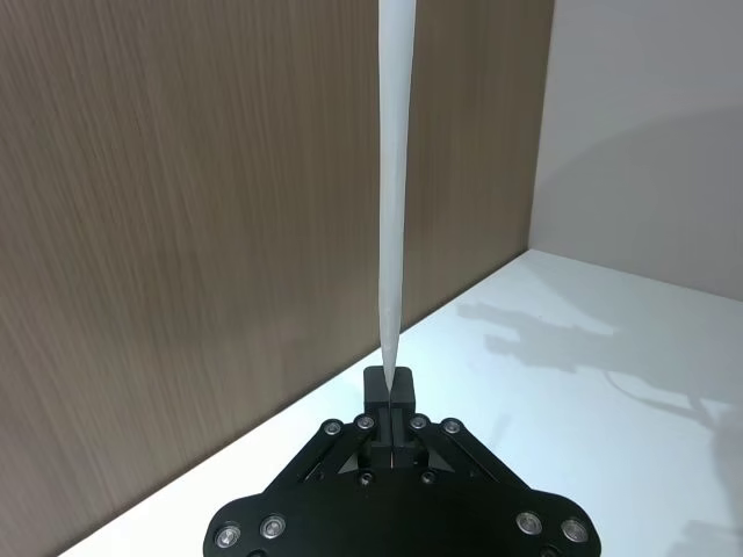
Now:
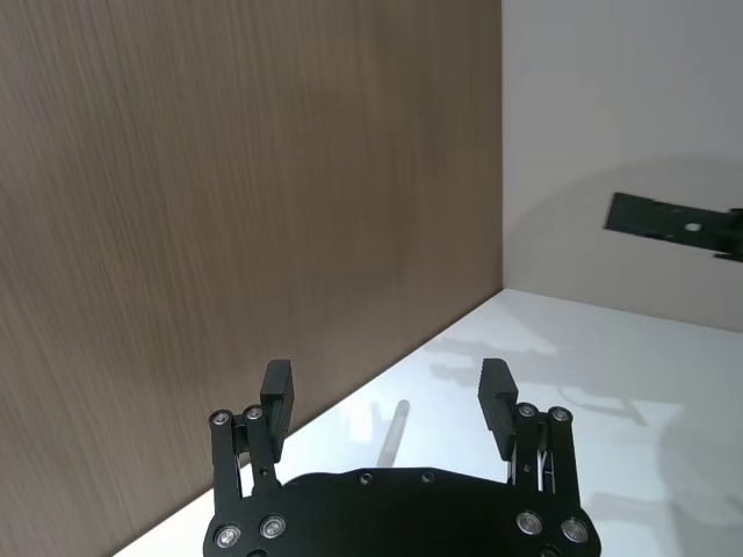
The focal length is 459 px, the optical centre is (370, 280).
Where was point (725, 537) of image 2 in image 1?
out of view
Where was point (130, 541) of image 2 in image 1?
[110, 517]
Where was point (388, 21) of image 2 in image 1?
out of view
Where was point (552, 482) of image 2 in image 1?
on the gripper
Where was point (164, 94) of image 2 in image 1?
out of view
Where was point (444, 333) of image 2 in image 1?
[465, 295]
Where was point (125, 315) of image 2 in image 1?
[102, 259]
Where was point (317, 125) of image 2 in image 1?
[345, 37]
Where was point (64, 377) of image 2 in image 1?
[23, 333]
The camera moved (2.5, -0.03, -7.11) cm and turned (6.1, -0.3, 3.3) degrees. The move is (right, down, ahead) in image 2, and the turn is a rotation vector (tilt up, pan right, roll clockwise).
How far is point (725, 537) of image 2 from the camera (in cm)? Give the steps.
Same point in image 1: out of view, so can't triangulate
Estimated depth ≈ 34.2 cm
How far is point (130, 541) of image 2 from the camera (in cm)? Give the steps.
Same point in image 1: (110, 517)
Lens distortion: small
With the camera's turn undone = (110, 517) rotated by (-6.1, 0.3, -3.3) degrees = (113, 598)
Parallax in y = 598 − 541 = 57 px
Pixels from centre = 598 − 280 = 318 px
Depth = (focal length × move down − pixels from centre × move ahead) ÷ parallax = (459 × (-0.03) − 318 × (-7.11)) ÷ 57 = (-13.77 − (-2260.98)) ÷ 57 = 2247.21 ÷ 57 = 39.4 cm
